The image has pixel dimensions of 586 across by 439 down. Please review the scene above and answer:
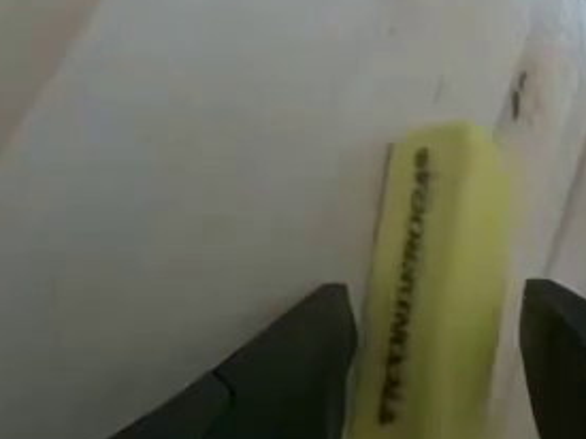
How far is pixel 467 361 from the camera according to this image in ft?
0.347

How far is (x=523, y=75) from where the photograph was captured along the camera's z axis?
5.31 inches

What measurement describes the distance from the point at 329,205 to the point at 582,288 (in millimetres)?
68

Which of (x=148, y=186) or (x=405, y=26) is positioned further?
(x=405, y=26)

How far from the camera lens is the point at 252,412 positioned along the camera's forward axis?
6.7 cm

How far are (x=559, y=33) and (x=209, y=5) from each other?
0.080 m

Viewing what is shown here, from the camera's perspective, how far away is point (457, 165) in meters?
0.107

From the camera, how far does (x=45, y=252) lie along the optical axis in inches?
3.56

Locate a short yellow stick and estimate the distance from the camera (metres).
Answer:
(431, 316), 0.104 metres

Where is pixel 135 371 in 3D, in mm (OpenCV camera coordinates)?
(-21, 20, 96)

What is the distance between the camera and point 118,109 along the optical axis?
0.095 m

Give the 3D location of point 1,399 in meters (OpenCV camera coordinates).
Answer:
(-0.035, 0.022, 0.088)

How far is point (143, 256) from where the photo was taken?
3.81 inches

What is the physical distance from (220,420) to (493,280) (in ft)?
0.196

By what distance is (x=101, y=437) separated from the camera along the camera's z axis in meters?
0.094

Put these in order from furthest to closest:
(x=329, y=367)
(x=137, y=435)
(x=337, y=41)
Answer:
(x=337, y=41), (x=329, y=367), (x=137, y=435)

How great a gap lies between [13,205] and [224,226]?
28 millimetres

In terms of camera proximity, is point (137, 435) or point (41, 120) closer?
point (137, 435)
